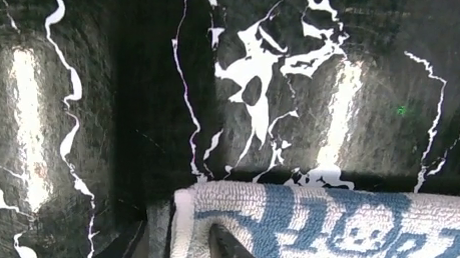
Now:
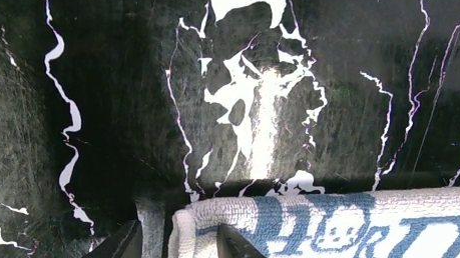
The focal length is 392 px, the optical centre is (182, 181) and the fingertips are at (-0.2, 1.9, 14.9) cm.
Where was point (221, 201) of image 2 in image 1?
[227, 185]
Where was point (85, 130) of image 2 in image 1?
[86, 99]
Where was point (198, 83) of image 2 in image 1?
[209, 56]
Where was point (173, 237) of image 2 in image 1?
[174, 219]
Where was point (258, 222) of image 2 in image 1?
[264, 211]
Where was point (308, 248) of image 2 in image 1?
[323, 246]
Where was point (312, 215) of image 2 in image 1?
[329, 211]
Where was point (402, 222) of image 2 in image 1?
[443, 232]
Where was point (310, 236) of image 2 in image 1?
[325, 233]
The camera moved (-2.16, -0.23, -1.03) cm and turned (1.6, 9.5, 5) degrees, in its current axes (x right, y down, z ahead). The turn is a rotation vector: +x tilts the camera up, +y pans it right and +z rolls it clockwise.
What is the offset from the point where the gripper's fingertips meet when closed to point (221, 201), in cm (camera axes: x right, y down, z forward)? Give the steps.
Same point in image 1: (227, 185)
Lens distortion: small
With the camera's turn undone = (227, 185) rotated by (-1.6, -9.5, -5) degrees = (163, 195)
Parallax in x = 163 - 221 = -58 px
Pixels from centre = 163 - 182 = -19 px
Depth = (focal length · move right - pixels from centre · move ahead) / parallax = (392 · (-2.16) - (-19) · (-1.03)) / (-58) = (-846.72 - 19.57) / (-58) = -866.29 / (-58) = 14.9 cm
Right of the camera = (x - centre x) · depth / focal length = (221 - 182) · 14.9 / 392 = 1.5 cm
Down from the camera = (y - centre y) · depth / focal length = (201 - 181) · 14.9 / 392 = 0.8 cm
From the fingertips = (right, down, depth) - fingertips = (1.5, 0.8, 14.9) - (-0.2, 1.9, 14.9) = (1.7, -1.1, 0.0) cm
If I closed now, would that point be between the fingertips? maybe
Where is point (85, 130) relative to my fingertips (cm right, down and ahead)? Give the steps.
Same point in image 1: (86, 99)
Lens distortion: small
With the camera's turn undone = (86, 99) rotated by (-1.6, -9.5, -5) degrees = (7, 118)
Parallax in x = 7 - 85 = -78 px
Pixels from centre = 7 - 182 = -175 px
Depth = (focal length · move right - pixels from centre · move ahead) / parallax = (392 · (-2.16) - (-175) · (-1.03)) / (-78) = (-846.72 - 180.25) / (-78) = -1026.97 / (-78) = 13.2 cm
Right of the camera = (x - centre x) · depth / focal length = (85 - 182) · 13.2 / 392 = -3.3 cm
Down from the camera = (y - centre y) · depth / focal length = (130 - 181) · 13.2 / 392 = -1.7 cm
From the fingertips = (right, down, depth) - fingertips = (-3.3, -1.7, 13.2) - (-0.2, 1.9, 14.9) = (-3.1, -3.6, -1.7) cm
If I closed now, would that point be between the fingertips? no
